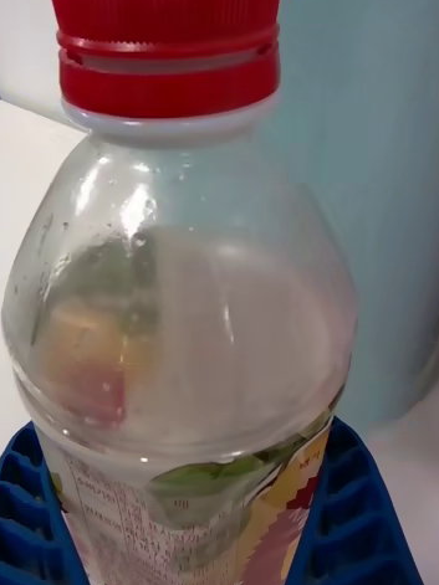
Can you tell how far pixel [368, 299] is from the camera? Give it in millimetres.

approximately 188 millimetres

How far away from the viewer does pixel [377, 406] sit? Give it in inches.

approximately 9.6 inches

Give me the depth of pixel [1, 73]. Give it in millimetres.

approximately 639 millimetres

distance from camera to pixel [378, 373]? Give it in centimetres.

approximately 22.5 centimetres

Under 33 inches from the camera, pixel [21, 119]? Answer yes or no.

yes

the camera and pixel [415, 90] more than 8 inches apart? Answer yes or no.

no

